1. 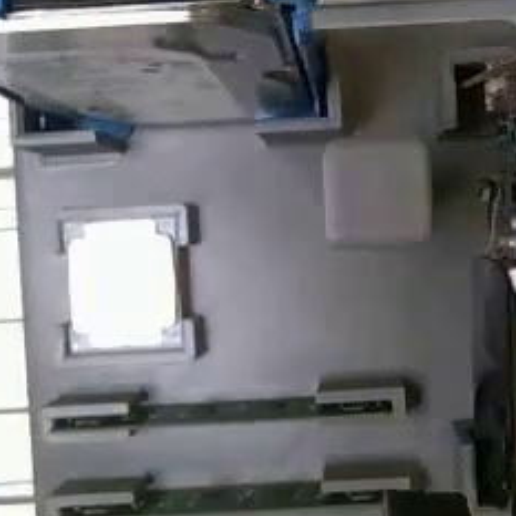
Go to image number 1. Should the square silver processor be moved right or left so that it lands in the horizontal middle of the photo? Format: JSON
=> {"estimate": "right"}
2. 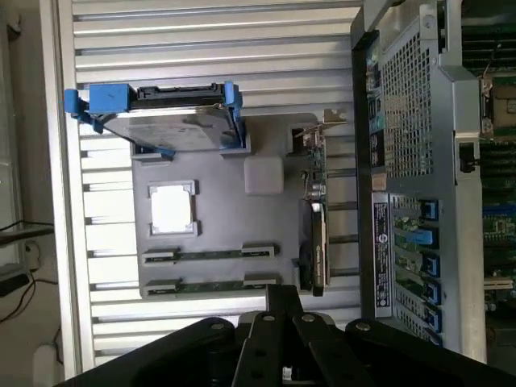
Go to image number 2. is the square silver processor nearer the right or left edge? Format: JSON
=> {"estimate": "left"}
